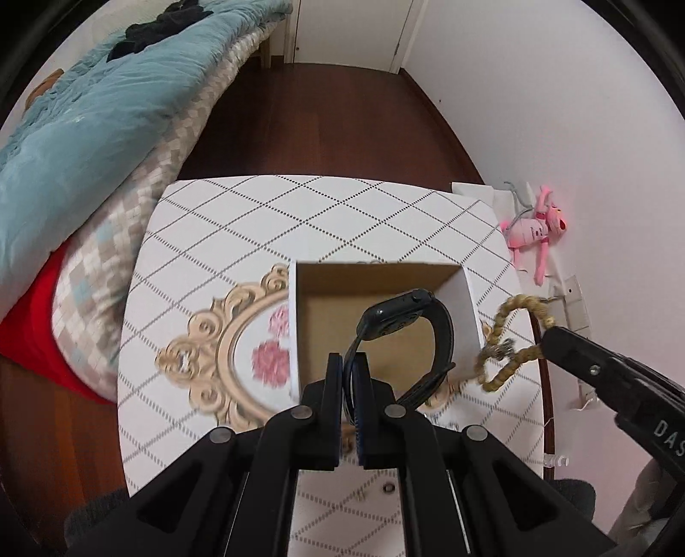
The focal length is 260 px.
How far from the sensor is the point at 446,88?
111.0 centimetres

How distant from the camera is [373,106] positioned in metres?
1.259

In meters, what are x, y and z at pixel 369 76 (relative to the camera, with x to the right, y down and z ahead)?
(0.183, -1.604, 1.478)

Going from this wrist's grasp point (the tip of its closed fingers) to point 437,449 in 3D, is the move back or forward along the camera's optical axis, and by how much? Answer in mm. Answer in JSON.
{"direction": "back", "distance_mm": 69}

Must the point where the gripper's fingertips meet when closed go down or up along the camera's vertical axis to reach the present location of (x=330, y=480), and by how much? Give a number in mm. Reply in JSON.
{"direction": "down", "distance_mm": 156}

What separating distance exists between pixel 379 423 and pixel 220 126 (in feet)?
4.574

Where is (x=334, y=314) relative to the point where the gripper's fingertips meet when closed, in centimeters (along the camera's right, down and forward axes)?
(-1.1, -0.9, 15.2)

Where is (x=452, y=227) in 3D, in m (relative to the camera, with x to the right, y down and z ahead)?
(0.163, -0.097, 0.368)

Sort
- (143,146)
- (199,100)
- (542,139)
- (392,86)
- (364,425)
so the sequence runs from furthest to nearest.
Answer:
(392,86) → (542,139) → (199,100) → (143,146) → (364,425)

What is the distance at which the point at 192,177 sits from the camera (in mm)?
854

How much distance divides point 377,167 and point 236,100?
3.062 ft

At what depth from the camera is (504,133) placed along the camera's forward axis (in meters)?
0.800

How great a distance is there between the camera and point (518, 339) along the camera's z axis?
0.315 meters

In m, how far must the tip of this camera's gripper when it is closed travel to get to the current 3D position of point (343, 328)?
0.148

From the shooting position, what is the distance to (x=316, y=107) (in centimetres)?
116.4

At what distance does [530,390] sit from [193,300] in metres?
0.456

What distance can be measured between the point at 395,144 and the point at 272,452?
1.339 metres

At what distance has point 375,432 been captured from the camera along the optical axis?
74 mm

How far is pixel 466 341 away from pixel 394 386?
0.089 meters

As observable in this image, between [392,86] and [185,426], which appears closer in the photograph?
[185,426]

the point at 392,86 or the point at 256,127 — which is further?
the point at 392,86

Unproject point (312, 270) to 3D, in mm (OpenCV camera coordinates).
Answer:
(-30, -19, 238)

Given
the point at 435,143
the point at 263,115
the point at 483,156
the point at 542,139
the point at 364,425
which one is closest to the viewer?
the point at 364,425

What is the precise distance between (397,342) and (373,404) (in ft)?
0.659

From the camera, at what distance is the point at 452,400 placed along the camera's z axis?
26.8 centimetres

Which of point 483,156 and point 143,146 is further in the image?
point 483,156

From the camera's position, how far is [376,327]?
12.2cm
